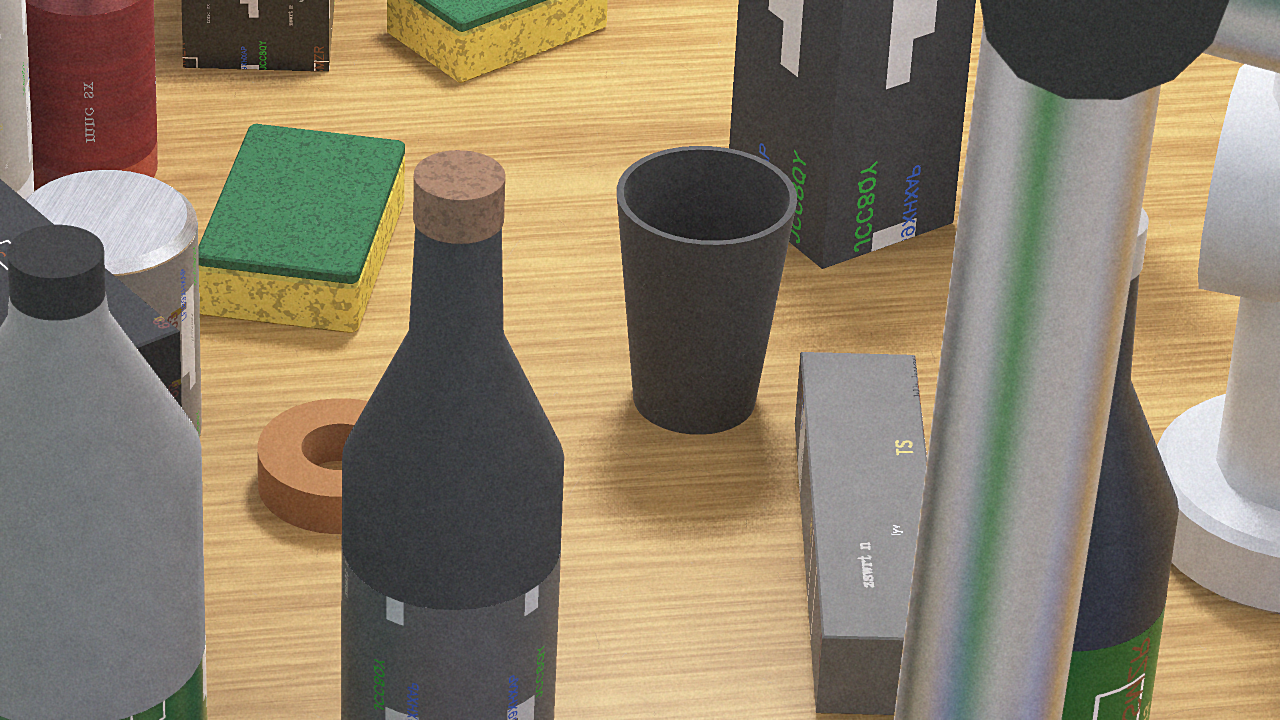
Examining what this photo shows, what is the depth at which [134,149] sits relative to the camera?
6.301ft

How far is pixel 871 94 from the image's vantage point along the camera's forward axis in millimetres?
1866

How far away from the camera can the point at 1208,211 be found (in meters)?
1.638

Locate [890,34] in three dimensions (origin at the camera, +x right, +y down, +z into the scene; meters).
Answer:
(0.108, -0.140, 1.854)

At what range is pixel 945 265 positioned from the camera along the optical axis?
1.913m

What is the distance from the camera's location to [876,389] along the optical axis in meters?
1.767

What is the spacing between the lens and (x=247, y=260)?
6.023 feet

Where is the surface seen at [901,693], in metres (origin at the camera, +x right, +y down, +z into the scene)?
(0.078, 0.100, 1.288)

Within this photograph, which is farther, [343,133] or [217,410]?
[343,133]

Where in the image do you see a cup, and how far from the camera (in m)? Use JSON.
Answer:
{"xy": [701, 281], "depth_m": 1.746}

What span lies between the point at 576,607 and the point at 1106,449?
0.337 m

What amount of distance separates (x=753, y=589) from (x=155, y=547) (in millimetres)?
404

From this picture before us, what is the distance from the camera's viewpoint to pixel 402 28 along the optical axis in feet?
6.696

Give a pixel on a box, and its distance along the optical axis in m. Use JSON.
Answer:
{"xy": [858, 520], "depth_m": 1.694}

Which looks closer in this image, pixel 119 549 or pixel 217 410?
pixel 119 549

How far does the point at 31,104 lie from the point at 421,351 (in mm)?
528

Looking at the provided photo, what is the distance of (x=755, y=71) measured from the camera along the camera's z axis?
1.903 meters

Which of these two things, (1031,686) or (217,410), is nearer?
(1031,686)

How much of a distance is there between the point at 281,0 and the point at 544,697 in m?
0.585
